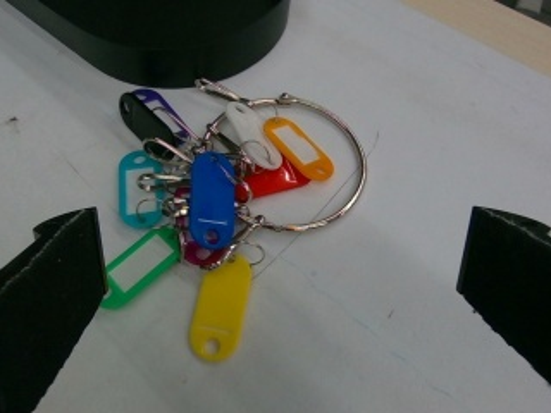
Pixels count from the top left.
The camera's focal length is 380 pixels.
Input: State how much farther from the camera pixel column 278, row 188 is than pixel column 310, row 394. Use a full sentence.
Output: From the camera, pixel column 278, row 188 is more distant than pixel column 310, row 394 by 3.8 cm.
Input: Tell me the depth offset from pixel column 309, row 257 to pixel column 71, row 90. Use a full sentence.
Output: Subtracting the depth of pixel column 309, row 257 from that of pixel column 71, row 90 gives 3.3 cm.
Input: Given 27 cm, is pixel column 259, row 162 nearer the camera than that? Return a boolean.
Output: True
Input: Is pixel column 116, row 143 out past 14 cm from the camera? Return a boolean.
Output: True
